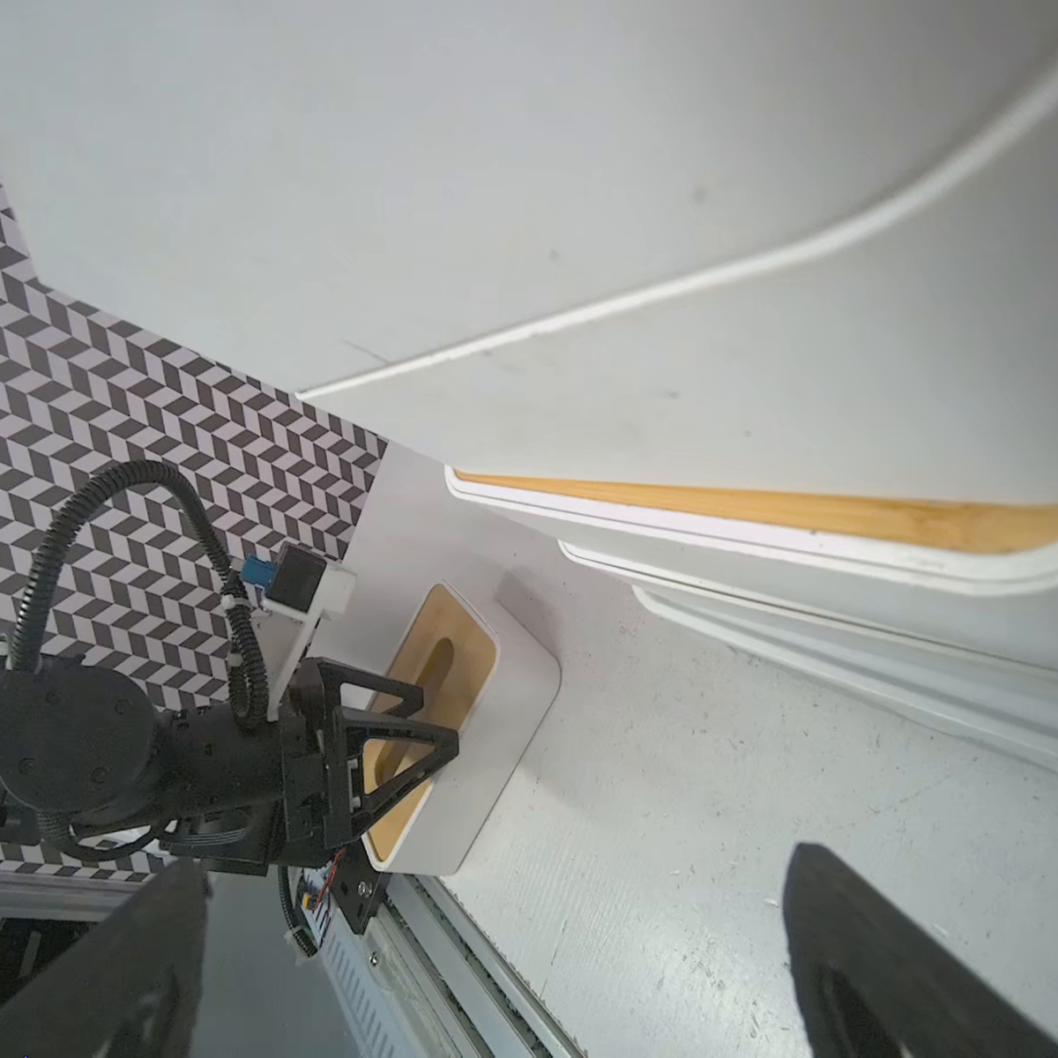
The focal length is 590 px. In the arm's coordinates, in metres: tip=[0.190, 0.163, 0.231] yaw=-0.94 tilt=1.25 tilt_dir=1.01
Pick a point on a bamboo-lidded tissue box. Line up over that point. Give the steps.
Bamboo-lidded tissue box: at (487, 674)
Spot straight below the gripper: (917, 956)
Error right in the image ~ -0.173 m
Error up in the image ~ 0.148 m
Image right, in the arm's axes = (cos(yaw), sin(yaw)) = (cos(-0.94), sin(-0.94)) = (0.590, -0.808)
Image up, in the arm's axes = (-sin(yaw), cos(yaw)) = (0.808, 0.590)
Move = error right * image right + error up * image up = -0.173 * (0.590, -0.808) + 0.148 * (0.808, 0.590) = (0.018, 0.227) m
New position = tip + move = (0.190, 0.163) + (0.018, 0.227) = (0.208, 0.390) m
Distance to move = sqrt(0.018**2 + 0.227**2) = 0.228 m
Lined up before moving (within 0.02 m)? 0.228 >= 0.02, so no
